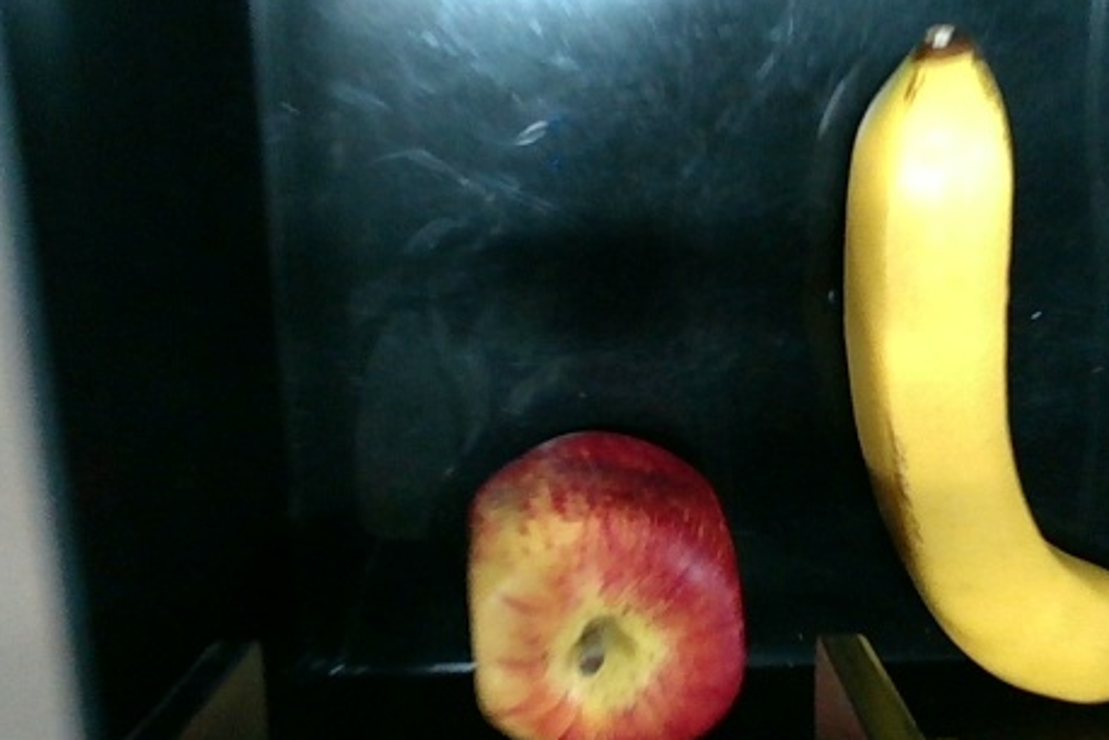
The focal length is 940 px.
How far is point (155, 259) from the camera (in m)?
0.19
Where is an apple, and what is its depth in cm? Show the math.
Pixel: (602, 598)
Edges: (470, 611), (739, 587)
Size in pixels = √((739 − 470)² + (611 − 587)²) = 270 px
Physical size ≈ 5.9 cm
Distance from the camera = focal length × physical size / size in pixels = 940 × 5.9 / 270 = 20.5 cm
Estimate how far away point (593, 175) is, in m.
0.24
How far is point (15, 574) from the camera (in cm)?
26.0
